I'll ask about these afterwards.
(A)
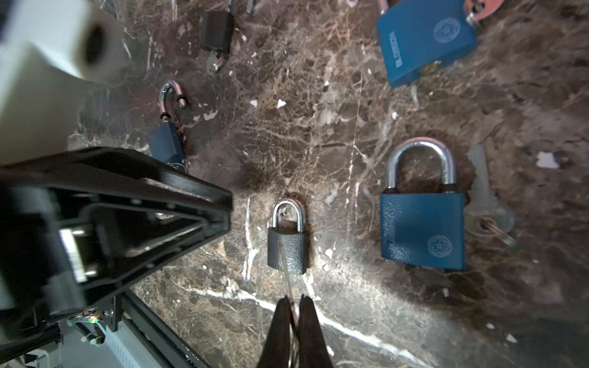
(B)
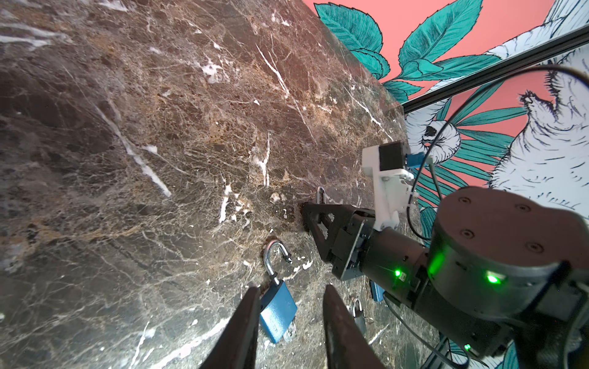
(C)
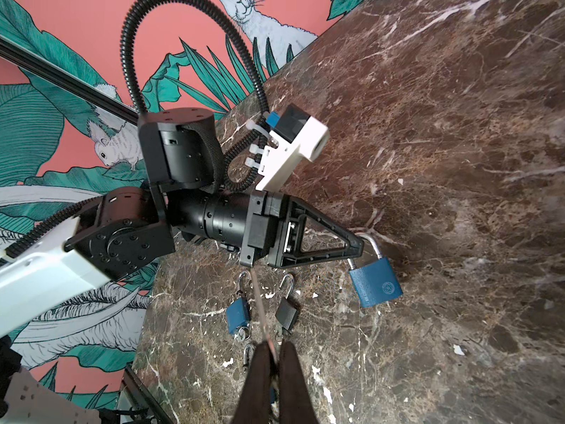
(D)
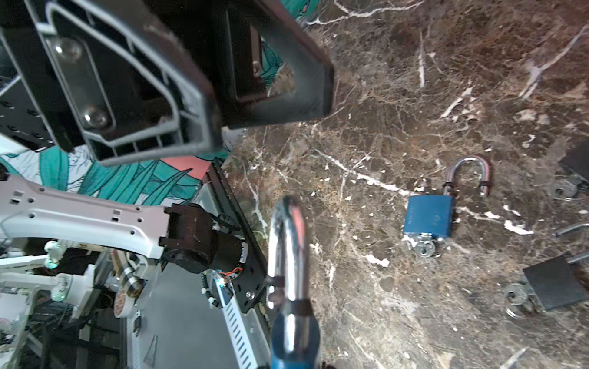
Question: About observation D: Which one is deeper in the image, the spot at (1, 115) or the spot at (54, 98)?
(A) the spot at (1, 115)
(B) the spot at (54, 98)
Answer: (A)

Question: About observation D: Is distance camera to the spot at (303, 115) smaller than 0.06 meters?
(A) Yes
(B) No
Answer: (B)

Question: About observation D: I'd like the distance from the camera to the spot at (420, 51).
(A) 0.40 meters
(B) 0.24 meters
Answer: (A)

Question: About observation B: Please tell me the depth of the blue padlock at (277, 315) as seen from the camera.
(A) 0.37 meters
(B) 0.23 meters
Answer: (B)

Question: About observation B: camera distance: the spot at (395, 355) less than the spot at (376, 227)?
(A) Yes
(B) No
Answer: (B)

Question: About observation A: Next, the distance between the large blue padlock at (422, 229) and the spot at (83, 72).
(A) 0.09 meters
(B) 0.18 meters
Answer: (B)

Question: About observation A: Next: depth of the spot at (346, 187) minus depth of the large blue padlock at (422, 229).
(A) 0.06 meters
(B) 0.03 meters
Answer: (B)

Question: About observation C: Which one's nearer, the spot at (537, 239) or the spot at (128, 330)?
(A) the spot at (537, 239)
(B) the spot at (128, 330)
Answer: (A)

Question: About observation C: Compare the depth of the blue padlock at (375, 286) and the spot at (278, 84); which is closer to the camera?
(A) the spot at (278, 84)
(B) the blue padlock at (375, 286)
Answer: (B)

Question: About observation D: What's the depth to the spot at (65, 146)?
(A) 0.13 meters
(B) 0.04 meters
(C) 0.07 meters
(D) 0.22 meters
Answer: (A)

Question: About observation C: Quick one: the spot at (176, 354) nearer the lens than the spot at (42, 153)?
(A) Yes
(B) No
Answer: (A)

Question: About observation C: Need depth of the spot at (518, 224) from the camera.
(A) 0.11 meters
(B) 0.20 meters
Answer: (B)

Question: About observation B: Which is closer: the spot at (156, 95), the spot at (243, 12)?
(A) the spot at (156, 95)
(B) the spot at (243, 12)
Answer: (A)

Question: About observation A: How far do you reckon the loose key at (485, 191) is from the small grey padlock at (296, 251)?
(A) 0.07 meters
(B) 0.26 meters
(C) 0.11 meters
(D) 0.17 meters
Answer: (C)

